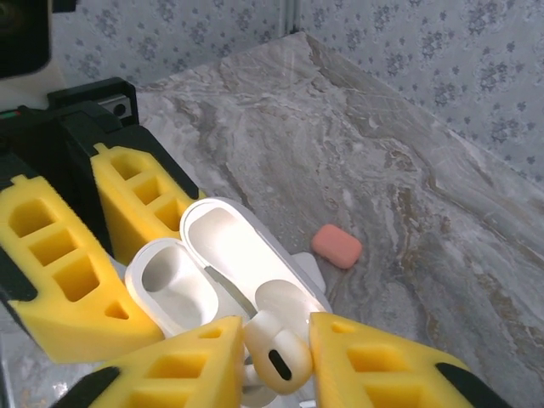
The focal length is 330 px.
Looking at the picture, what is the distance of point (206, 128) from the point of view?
0.571m

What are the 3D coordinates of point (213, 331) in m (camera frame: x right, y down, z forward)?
(-0.014, 0.031, 0.081)

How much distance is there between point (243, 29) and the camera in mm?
774

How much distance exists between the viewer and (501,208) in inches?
18.70

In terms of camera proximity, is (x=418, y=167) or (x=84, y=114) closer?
(x=84, y=114)

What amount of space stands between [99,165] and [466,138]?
60.4cm

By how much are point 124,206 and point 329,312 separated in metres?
0.076

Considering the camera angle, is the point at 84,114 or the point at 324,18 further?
the point at 324,18

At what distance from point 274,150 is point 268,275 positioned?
456 mm

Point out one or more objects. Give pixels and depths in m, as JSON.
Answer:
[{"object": "earbud", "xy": [276, 349], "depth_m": 0.085}]

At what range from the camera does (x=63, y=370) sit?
34.3 cm

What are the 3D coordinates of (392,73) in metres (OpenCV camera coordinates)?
(0.236, -0.260, 0.655)

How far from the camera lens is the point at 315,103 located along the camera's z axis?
61.7cm

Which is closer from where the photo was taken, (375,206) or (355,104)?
(375,206)

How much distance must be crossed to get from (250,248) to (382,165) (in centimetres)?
46.8

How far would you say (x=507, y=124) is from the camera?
0.519 meters

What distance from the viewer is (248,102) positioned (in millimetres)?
617

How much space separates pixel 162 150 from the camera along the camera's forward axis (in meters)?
0.129
